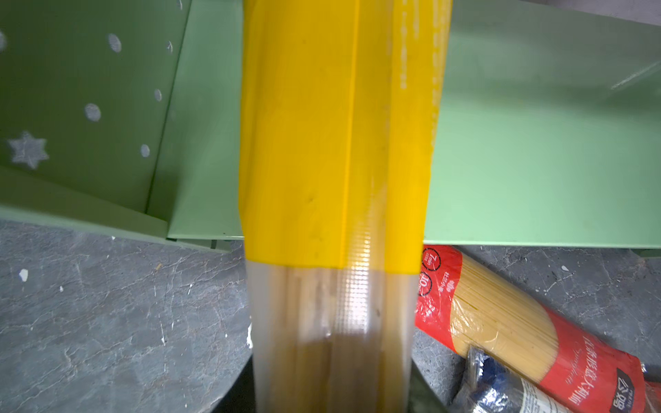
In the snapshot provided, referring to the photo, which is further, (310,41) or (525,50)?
(525,50)

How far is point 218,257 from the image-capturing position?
23.1 centimetres

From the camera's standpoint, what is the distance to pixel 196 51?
143 mm

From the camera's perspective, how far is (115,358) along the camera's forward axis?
0.655ft

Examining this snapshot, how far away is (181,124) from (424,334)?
10.67 inches

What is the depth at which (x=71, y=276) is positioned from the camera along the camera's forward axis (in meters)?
0.21

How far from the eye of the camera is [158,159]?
0.12 meters

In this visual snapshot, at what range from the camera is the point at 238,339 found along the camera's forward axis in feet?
0.71

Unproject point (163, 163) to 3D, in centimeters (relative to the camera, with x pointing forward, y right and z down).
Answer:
(12.1, -8.8, -1.6)

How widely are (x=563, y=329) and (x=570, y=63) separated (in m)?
0.23

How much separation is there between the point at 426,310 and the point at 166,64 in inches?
10.57

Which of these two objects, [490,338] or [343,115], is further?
[490,338]

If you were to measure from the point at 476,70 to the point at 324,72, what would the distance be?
0.16 m

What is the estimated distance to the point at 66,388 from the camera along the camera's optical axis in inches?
7.51

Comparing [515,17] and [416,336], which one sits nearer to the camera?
[515,17]

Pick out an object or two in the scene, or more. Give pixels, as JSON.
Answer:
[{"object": "long yellow-and-clear plastic spaghetti packet", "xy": [336, 143]}]

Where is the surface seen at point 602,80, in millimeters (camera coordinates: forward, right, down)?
(187, 222, -87)

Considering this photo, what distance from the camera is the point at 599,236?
5.93 inches
